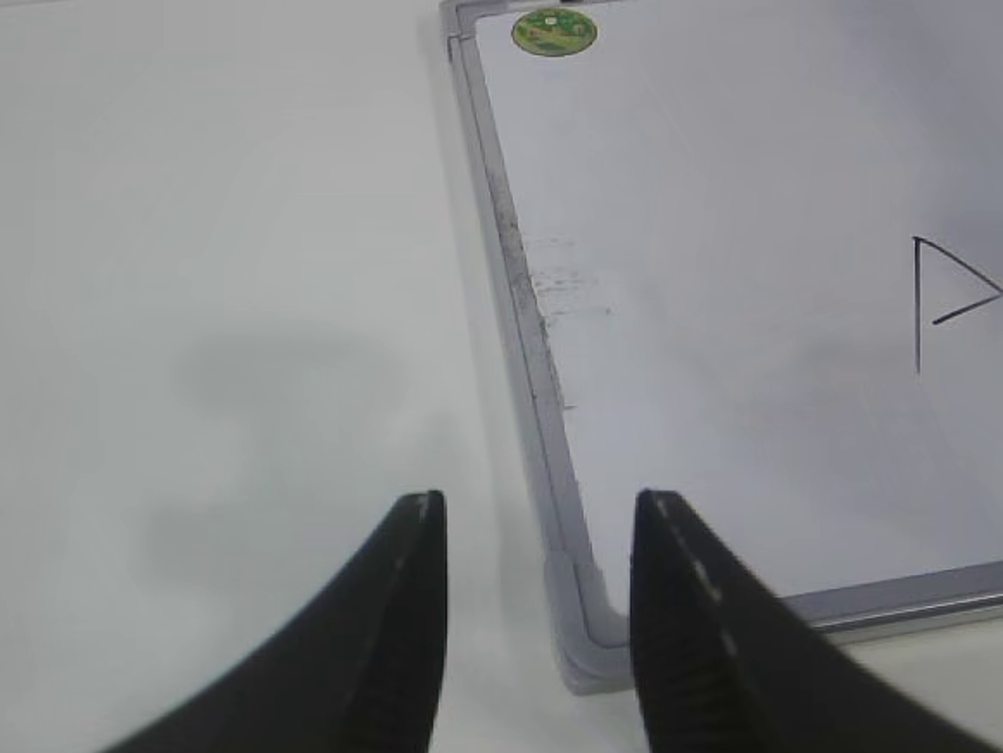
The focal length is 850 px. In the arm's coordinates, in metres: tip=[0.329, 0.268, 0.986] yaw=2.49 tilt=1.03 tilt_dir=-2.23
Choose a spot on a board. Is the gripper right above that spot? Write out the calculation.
Board: pixel (523, 306)
Spot straight below the gripper: below the image
Offset right in the image ≈ 0.001 m
Offset up in the image ≈ 0.207 m
Image right, in the arm's axes = (cos(yaw), sin(yaw)) = (cos(2.49), sin(2.49)) = (-0.795, 0.606)
Image up, in the arm's axes = (-sin(yaw), cos(yaw)) = (-0.606, -0.795)
Move = offset right × image right + offset up × image up = 0.001 × (-0.795, 0.606) + 0.207 × (-0.606, -0.795) = (-0.126, -0.164) m
Goal = tip + move = (0.329, 0.268) + (-0.126, -0.164) = (0.203, 0.104) m
Length of the move = √((-0.126)² + (-0.164)²) = 0.207 m
Lined up (within 0.02 m)? 0.207 ≥ 0.02, so no
